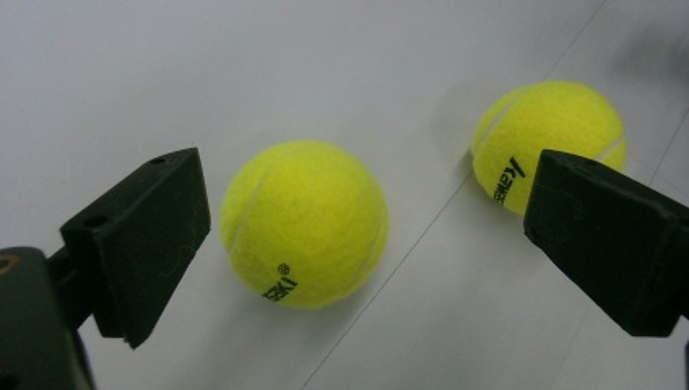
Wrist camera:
Tell me the distance from the viewpoint to the tennis ball near column 304, row 208. (in inches)
Answer: ~4.5 in
I'm wondering whether the tennis ball near column 304, row 208 is less wide than 1.9 in. Reply YES or NO.
Answer: NO
